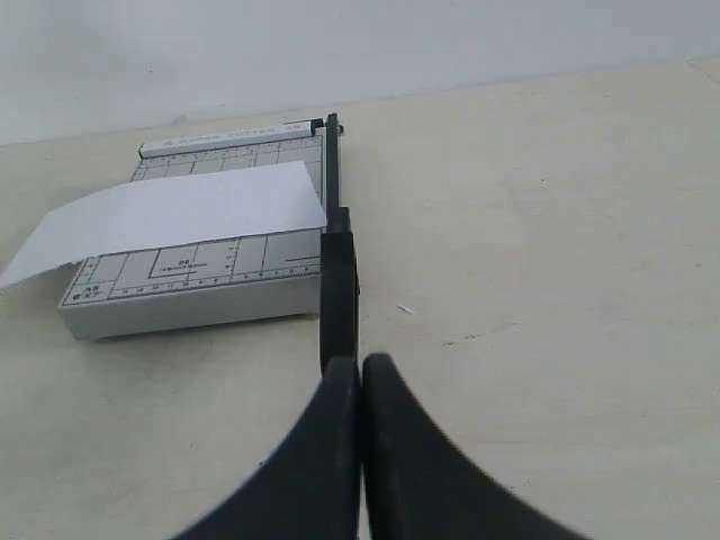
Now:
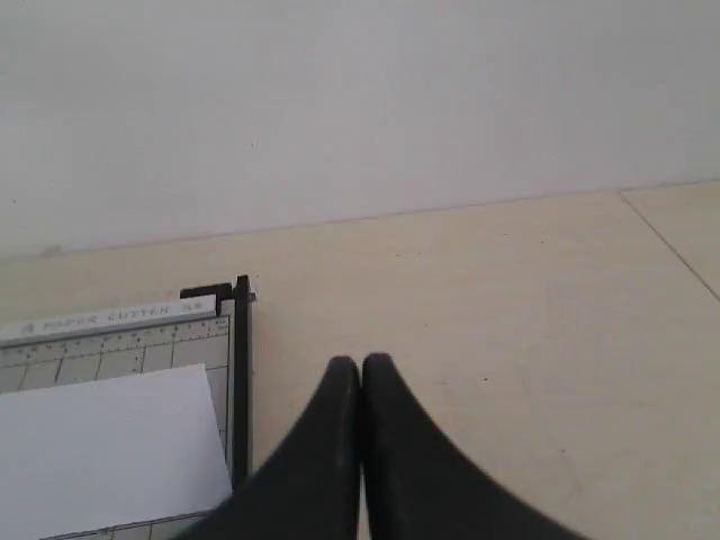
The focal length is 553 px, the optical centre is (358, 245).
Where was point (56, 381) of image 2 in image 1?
[191, 173]
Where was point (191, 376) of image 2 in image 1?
[293, 166]
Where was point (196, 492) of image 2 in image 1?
[299, 220]
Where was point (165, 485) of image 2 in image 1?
[276, 218]
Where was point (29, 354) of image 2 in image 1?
[170, 160]
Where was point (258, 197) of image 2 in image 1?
[346, 68]
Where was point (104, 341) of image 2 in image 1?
[225, 152]
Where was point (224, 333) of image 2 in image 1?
[318, 144]
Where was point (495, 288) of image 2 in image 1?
[559, 127]
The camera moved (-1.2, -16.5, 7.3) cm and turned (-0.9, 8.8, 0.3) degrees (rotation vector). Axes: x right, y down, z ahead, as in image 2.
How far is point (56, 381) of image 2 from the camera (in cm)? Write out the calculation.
Same point in image 1: (191, 173)
Lens distortion: small
Corrected for the turn = (191, 173) rotated by (0.9, -8.8, -0.3) degrees = (92, 161)
Shift in y = 161 - 381 = -220 px
Pixels from centre = 161 - 245 = -84 px
Depth = (focal length * move down - pixels from centre * move ahead) / shift = (553 * (-16.5) - (-84) * 7.3) / (-220) = (-9124.5 - (-613.2)) / (-220) = -8511.3 / (-220) = 38.7 cm
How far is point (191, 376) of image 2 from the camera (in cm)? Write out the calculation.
Same point in image 1: (293, 166)
Lens distortion: small
Corrected for the turn = (293, 166) rotated by (0.9, -8.8, -0.3) degrees = (204, 155)
Shift in y = 155 - 376 = -221 px
Pixels from centre = 155 - 245 = -90 px
Depth = (focal length * move down - pixels from centre * move ahead) / shift = (553 * (-16.5) - (-90) * 7.3) / (-221) = (-9124.5 - (-657)) / (-221) = -8467.5 / (-221) = 38.3 cm
